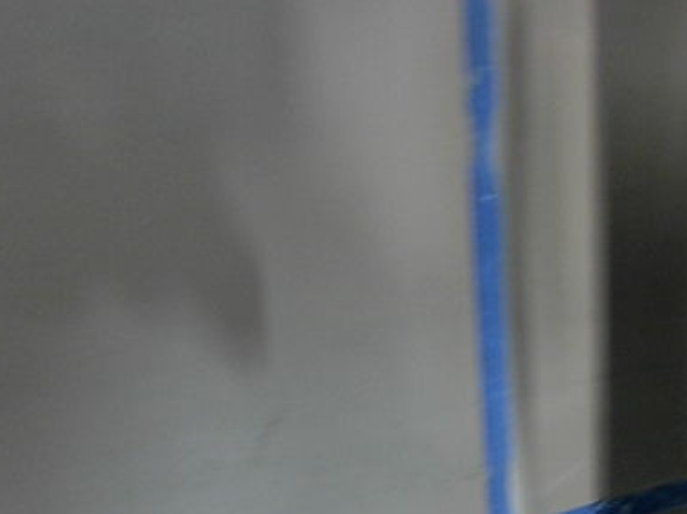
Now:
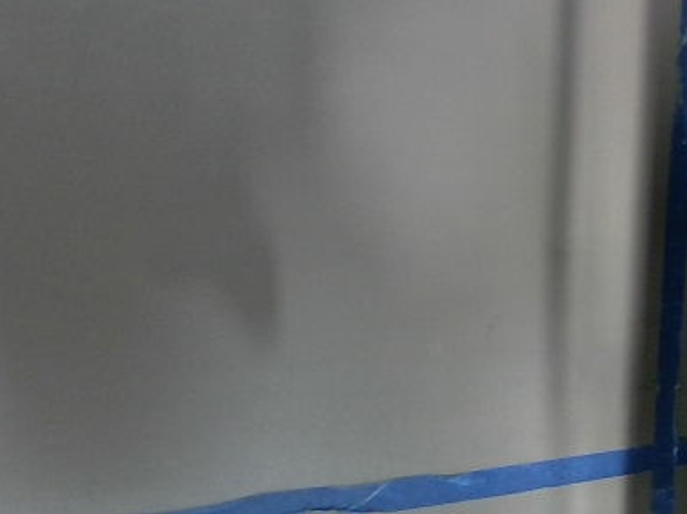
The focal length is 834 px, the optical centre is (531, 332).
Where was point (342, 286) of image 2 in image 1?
[71, 417]
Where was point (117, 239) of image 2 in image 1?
out of view
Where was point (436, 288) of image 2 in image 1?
[196, 403]
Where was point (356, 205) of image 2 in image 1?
[78, 322]
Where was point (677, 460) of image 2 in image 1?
out of view
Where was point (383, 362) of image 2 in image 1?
[138, 495]
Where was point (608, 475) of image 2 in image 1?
out of view
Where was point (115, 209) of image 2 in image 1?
out of view
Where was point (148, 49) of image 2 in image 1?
out of view
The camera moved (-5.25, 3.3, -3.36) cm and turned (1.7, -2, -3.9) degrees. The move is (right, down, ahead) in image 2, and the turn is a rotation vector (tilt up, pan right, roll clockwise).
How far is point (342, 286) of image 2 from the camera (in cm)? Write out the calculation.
In image 1: (71, 417)
Lens distortion: small
Corrected for the turn = (71, 417) rotated by (-1.7, 2, 3.9) degrees = (102, 410)
Disparity in x = 102 - 342 = -240 px
Pixels from centre = 102 - 531 = -429 px
Depth = (focal length * move right - pixels from centre * move ahead) / disparity = (834 * (-5.25) - (-429) * (-3.36)) / (-240) = (-4378.5 - 1441.44) / (-240) = -5819.94 / (-240) = 24.2 cm
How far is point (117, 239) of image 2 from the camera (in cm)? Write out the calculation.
In image 1: out of view, so can't triangulate
Depth by eye: about 21.4 cm
